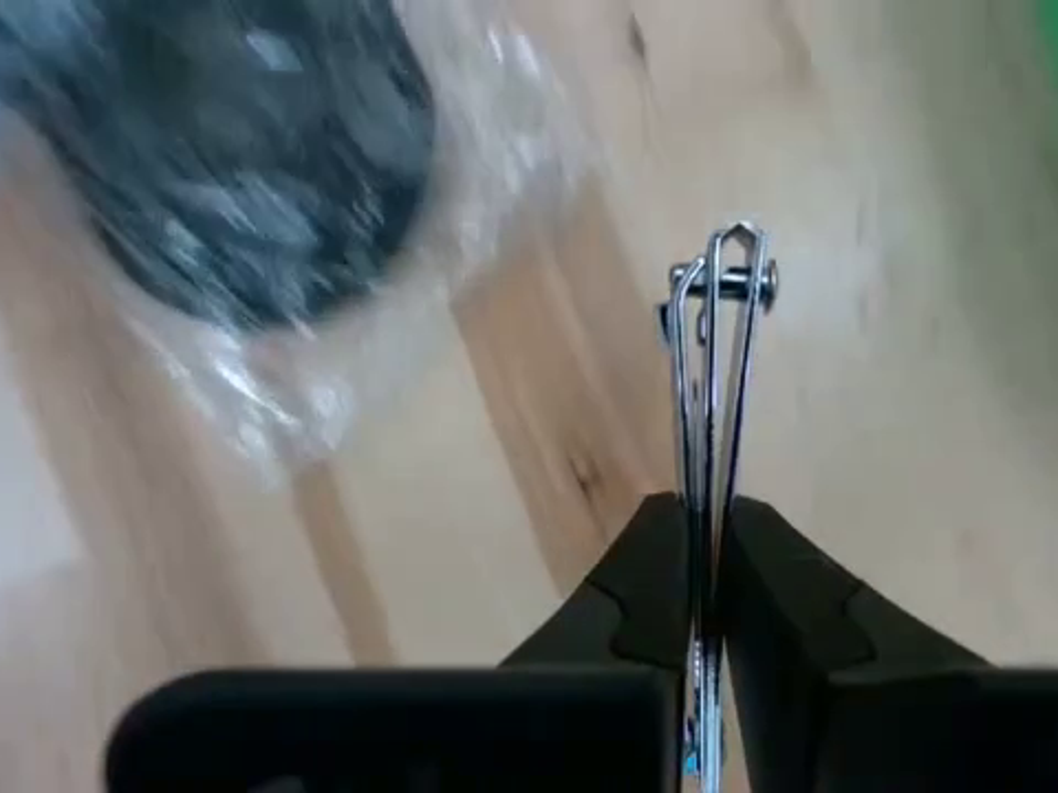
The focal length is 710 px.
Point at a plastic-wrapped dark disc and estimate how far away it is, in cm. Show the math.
Location: (234, 120)
Opposite edges: (67, 164), (430, 164)
Apparent size = 430 - 67 = 363 px
Physical size ≈ 7.2 cm
Depth = focal length * physical size / apparent size = 710 * 7.2 / 363 = 14.1 cm
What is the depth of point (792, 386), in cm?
14.8
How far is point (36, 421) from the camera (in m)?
0.143
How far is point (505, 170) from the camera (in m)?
0.147
